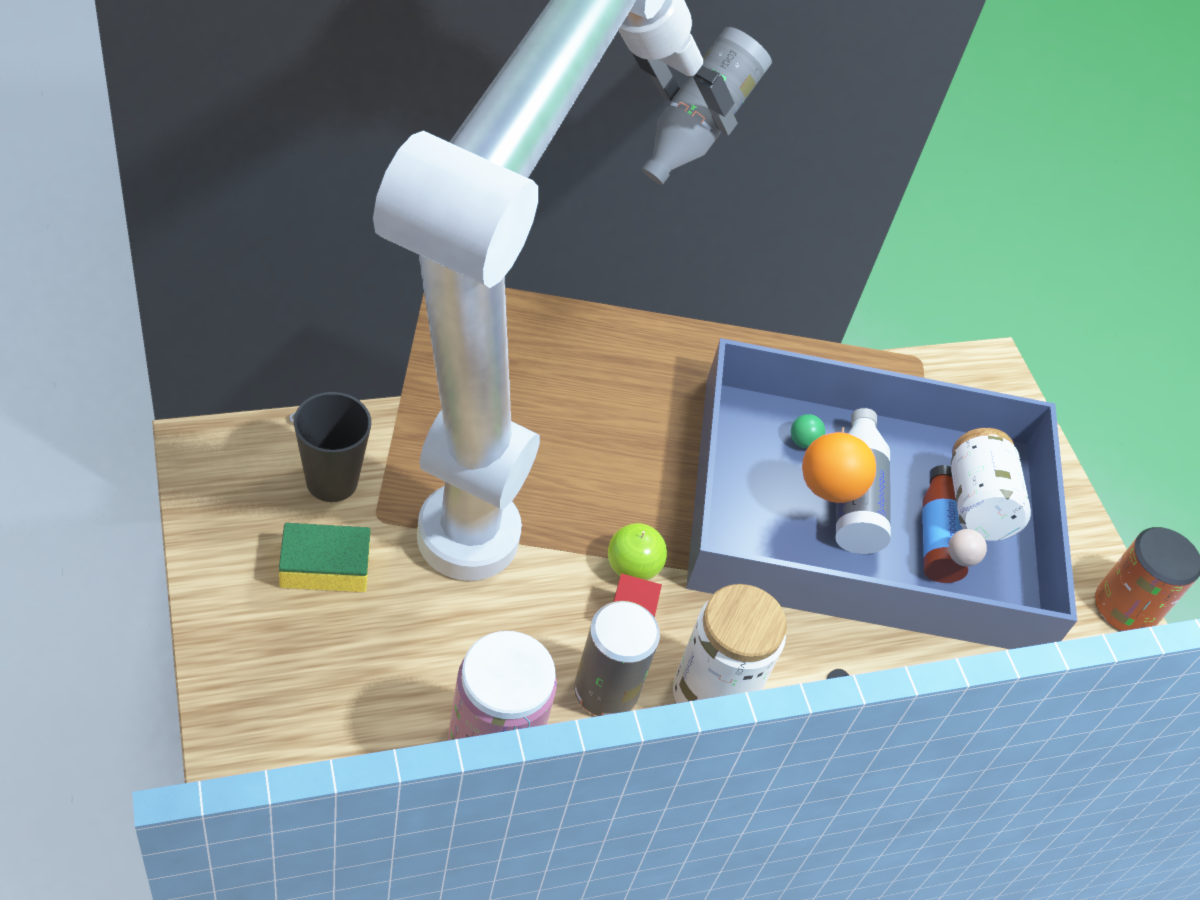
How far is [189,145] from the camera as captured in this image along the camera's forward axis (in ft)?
5.651

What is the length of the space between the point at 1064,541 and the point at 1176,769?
0.447 m

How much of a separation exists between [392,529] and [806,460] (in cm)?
44.8

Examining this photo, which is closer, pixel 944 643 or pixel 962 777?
pixel 962 777

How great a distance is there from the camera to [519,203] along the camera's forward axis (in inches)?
40.05

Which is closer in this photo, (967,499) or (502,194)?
(502,194)

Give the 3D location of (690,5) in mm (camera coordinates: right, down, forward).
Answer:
(109, -534, 1741)

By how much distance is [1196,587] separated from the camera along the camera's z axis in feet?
8.316

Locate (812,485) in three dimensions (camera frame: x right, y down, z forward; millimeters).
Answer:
(228, 38, 1553)

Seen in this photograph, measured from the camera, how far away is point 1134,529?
8.512ft

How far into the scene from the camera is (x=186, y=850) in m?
0.810

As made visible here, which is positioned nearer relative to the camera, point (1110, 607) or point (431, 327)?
point (431, 327)

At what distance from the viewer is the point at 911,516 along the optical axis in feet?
5.408

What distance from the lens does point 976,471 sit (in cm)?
156.2

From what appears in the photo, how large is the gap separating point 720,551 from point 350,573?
1.235 ft

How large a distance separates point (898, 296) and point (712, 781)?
2.080m

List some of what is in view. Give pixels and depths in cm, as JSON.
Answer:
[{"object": "ball", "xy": [807, 430], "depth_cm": 165.7}, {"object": "can", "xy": [1148, 579], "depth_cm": 152.4}]

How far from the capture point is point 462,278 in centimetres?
106.7
